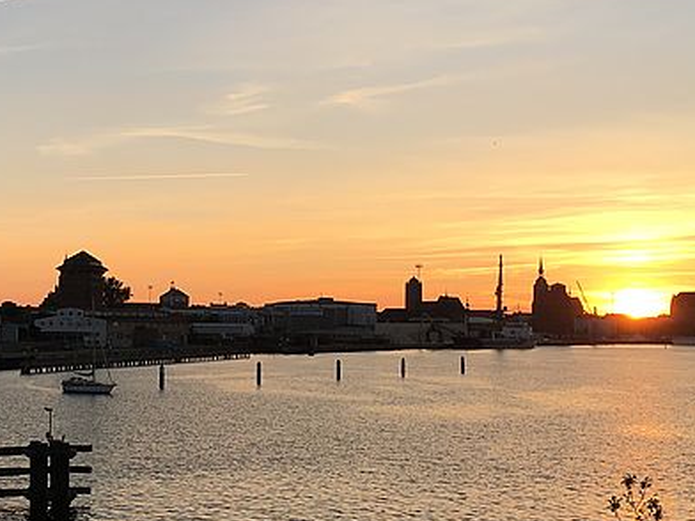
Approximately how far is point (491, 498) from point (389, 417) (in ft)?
123

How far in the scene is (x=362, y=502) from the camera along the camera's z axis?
3601cm

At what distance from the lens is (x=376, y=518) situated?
108 feet

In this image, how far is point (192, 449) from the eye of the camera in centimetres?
5100

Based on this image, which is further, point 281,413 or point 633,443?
point 281,413

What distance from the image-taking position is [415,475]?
143 ft

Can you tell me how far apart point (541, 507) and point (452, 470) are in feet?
31.1

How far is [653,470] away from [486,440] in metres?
11.9

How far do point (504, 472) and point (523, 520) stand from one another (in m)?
12.2

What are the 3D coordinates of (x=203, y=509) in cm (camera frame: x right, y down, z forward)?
(-411, 706, 3366)

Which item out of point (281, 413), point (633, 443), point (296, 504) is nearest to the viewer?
point (296, 504)

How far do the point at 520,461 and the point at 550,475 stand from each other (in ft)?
15.8

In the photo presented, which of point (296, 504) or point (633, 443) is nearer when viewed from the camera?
point (296, 504)

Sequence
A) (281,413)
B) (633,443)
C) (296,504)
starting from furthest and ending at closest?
(281,413), (633,443), (296,504)

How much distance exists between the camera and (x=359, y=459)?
4857cm

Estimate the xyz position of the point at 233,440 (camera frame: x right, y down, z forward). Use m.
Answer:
(-5.38, 8.44, 55.73)

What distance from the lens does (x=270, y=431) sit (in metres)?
61.7

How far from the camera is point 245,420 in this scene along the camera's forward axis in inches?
2706

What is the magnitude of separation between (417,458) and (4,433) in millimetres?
20109

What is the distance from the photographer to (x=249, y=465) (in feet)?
149

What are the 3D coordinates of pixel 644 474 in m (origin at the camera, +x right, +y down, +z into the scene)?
(11.57, 8.36, 47.60)

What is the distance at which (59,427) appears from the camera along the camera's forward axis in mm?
62330
